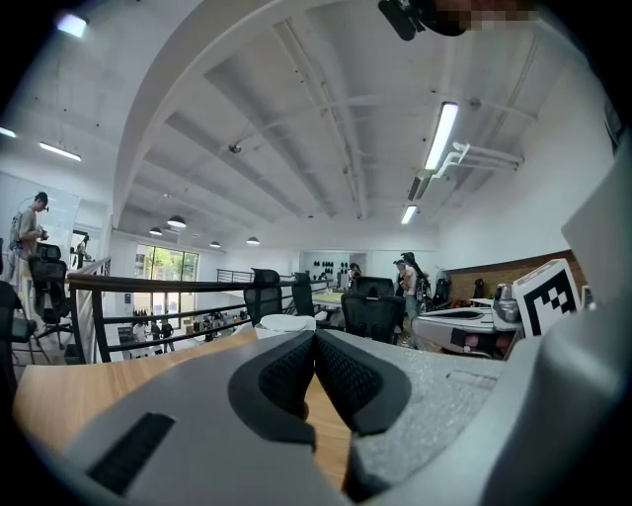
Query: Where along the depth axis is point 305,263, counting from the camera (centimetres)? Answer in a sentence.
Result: The camera sees point 305,263 at a depth of 621 centimetres.
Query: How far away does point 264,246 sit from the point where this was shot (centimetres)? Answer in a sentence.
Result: Looking through the camera, point 264,246 is about 649 centimetres away.
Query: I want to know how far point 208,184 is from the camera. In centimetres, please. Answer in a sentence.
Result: The estimated depth of point 208,184 from the camera is 375 centimetres.
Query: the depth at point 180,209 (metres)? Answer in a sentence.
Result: The depth of point 180,209 is 4.65 metres.
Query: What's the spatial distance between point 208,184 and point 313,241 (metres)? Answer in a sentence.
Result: Point 313,241 lies at a distance from point 208,184 of about 4.27 metres.
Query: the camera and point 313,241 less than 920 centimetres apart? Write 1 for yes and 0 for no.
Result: 1
